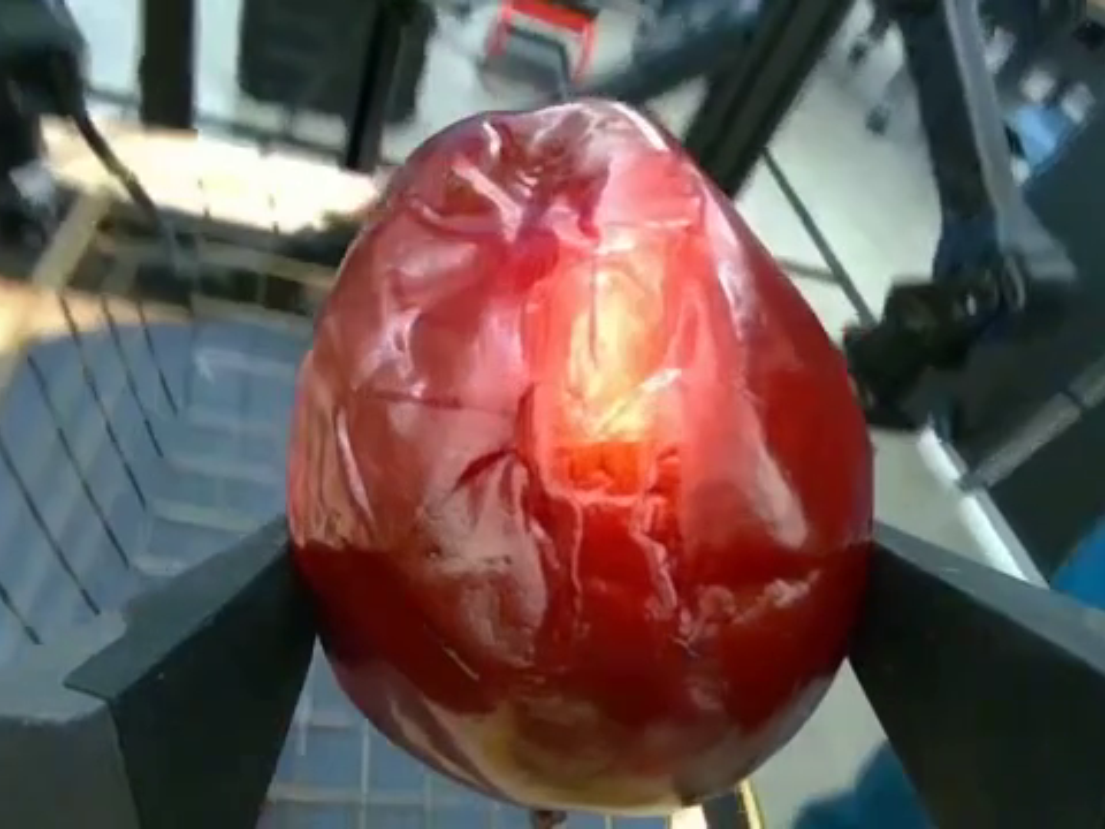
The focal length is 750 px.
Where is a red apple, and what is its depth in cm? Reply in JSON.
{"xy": [578, 450], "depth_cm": 7.4}
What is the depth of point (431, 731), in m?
0.086
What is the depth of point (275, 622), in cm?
8.8
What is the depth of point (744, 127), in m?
0.376
